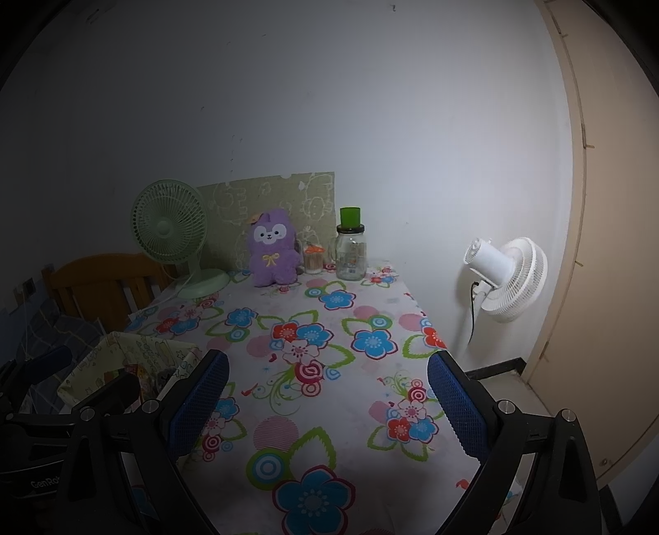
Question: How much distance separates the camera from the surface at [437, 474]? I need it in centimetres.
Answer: 20 cm

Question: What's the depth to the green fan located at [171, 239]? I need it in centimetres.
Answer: 51 cm

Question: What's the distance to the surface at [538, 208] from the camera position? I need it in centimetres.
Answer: 73 cm

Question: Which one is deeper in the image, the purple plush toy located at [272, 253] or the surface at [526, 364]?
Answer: the surface at [526, 364]

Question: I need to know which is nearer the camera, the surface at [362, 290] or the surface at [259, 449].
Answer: the surface at [259, 449]

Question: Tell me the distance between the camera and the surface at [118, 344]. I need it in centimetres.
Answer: 30 cm

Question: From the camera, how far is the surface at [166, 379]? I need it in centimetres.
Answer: 25 cm

